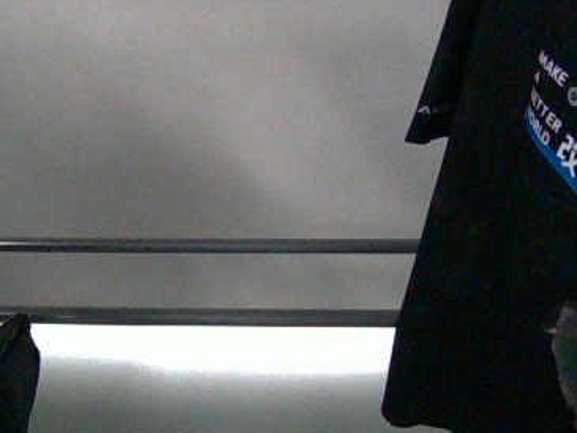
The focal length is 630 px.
Which is at a greater distance from the camera, the point at (5, 421) or the point at (457, 149)? Tell me briefly.
=> It would be the point at (457, 149).
Find the distance between the point at (432, 133) and the camera. Tell me briefly.
=> Roughly 75.0 cm.
What's the range from the camera to the point at (467, 57)? Tell me briefly.
=> The camera is 67.0 cm from the point at (467, 57).
What is the distance between the point at (467, 57) and the point at (5, 421), measured point to point? Tell me briefly.
=> approx 65.6 cm
